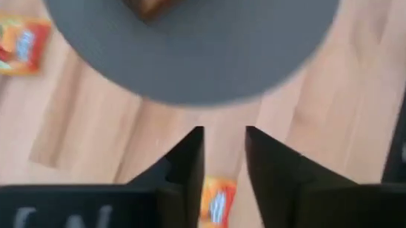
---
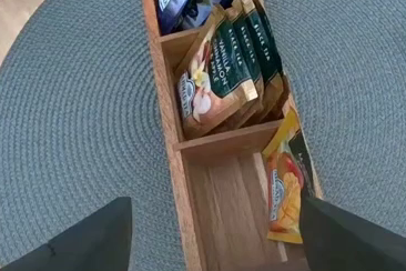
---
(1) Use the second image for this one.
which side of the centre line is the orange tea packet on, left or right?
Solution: Right.
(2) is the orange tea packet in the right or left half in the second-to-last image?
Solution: Left.
